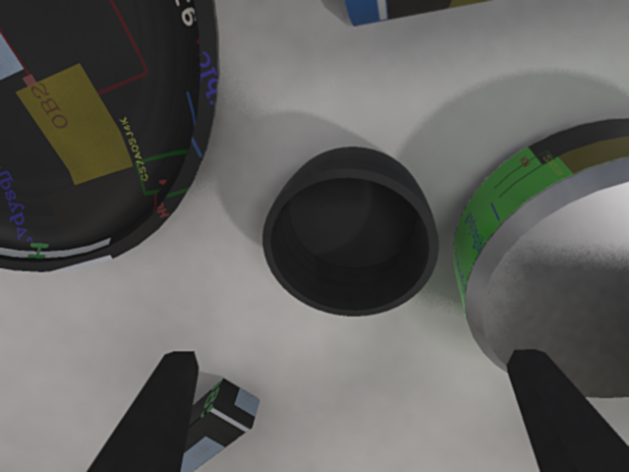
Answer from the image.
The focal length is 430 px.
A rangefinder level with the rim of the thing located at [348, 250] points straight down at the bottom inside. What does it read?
about 0.9 inches
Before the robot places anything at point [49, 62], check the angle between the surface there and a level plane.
about 0 degrees
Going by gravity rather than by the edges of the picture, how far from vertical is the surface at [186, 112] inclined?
about 54 degrees
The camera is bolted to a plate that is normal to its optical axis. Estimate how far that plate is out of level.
about 33 degrees
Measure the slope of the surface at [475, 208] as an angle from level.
about 90 degrees
